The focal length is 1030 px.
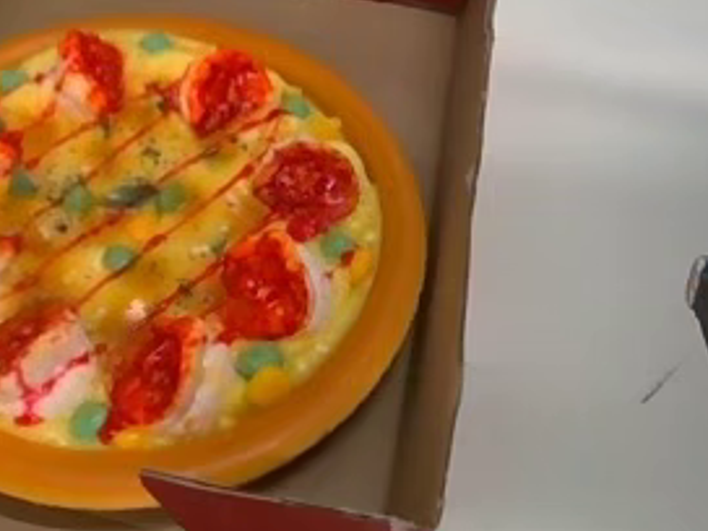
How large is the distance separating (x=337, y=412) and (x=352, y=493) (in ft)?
0.079

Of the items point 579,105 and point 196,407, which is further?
point 579,105

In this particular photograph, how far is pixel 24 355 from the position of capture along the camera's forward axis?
9.82 inches

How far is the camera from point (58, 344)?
0.252 meters

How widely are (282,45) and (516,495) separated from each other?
152 millimetres

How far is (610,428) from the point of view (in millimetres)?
290

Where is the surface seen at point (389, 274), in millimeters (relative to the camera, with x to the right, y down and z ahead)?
(9, 2, 282)

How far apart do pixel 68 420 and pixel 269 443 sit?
1.94 inches

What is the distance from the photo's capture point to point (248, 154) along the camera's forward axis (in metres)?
0.297

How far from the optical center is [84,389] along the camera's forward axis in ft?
0.828

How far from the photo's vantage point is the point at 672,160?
34.6cm

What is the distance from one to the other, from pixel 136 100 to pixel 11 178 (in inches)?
1.77

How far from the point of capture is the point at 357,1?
36.8cm

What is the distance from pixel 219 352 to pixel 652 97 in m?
0.186

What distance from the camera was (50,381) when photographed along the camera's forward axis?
0.250m

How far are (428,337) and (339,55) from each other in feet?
0.403

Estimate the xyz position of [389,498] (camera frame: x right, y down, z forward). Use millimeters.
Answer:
(8, 58, 265)

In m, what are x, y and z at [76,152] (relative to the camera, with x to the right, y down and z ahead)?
(-0.081, -0.033, 0.292)

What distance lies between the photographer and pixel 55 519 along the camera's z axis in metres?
0.257
